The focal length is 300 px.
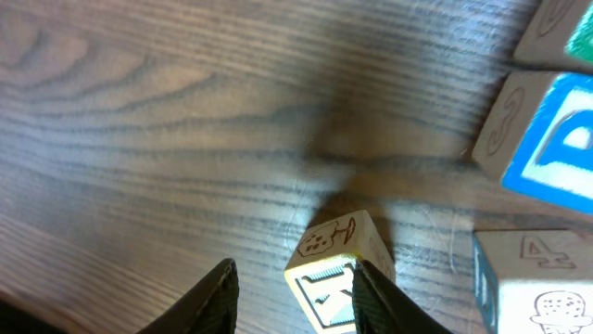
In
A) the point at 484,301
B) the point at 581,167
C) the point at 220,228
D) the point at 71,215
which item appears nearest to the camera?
the point at 581,167

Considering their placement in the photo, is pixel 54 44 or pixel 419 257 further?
pixel 54 44

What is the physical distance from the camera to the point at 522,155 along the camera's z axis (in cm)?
7.4

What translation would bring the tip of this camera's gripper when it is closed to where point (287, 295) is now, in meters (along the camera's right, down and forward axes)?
(-0.003, 0.029, 0.053)

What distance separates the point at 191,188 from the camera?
14.5 cm

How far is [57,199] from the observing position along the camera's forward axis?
176 millimetres

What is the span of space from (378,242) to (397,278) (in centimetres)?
2.4

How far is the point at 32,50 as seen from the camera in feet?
0.487

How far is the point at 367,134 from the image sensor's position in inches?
4.47

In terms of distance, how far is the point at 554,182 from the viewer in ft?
0.242

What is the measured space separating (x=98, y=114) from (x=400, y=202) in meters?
0.148

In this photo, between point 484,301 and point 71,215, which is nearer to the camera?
point 484,301

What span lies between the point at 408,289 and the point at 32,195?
0.716ft

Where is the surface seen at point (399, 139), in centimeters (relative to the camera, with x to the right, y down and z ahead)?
(3.9, -1.0, 11.1)

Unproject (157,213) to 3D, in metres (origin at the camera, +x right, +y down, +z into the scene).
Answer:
(-0.071, 0.025, 0.156)

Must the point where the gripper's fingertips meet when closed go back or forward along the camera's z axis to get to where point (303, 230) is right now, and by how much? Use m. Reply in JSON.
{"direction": "forward", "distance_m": 0.039}

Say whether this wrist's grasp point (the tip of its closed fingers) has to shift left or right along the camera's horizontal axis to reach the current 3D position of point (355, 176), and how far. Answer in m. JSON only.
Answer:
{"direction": "right", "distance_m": 0.025}

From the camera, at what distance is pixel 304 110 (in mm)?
118

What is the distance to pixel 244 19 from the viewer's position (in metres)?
0.114

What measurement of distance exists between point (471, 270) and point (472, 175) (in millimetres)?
39

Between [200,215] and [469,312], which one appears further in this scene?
[200,215]

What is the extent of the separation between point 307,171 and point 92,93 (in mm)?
112

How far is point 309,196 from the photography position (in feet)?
0.420

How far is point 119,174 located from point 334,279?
0.404 feet

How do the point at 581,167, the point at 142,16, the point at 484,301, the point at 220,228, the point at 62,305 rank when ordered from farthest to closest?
the point at 62,305 → the point at 220,228 → the point at 142,16 → the point at 484,301 → the point at 581,167

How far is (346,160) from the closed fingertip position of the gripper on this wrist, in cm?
4.9

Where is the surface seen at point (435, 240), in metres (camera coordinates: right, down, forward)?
(0.056, 0.030, 0.118)
